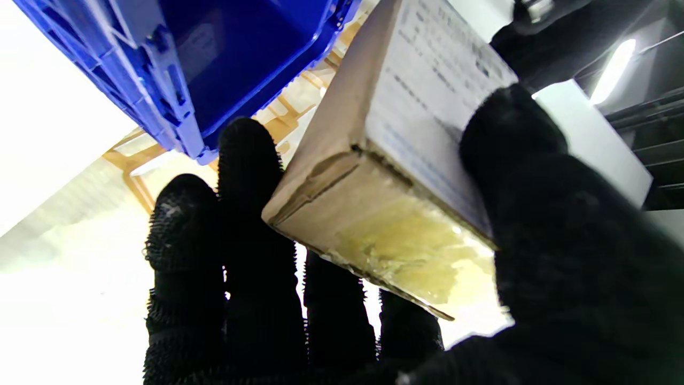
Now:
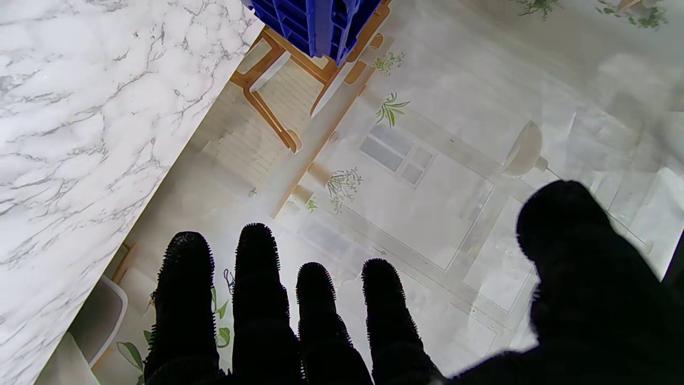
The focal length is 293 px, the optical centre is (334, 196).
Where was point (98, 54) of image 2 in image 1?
out of view
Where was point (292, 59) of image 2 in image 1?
hidden
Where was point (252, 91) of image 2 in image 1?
[134, 175]
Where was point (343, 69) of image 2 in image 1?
hidden
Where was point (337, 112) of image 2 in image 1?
hidden
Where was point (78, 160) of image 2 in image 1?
out of view
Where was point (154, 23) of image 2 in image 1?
out of view
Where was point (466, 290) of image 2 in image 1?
out of view
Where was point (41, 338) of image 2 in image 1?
out of view
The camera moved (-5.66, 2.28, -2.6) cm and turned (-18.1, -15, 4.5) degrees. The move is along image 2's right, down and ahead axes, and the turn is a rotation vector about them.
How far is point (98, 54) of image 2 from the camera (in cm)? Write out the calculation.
In image 1: out of view, so can't triangulate
Depth by eye ≈ 22.1 cm
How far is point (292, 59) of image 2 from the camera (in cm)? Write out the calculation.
In image 1: hidden, so can't triangulate
Depth by eye ≈ 62.1 cm
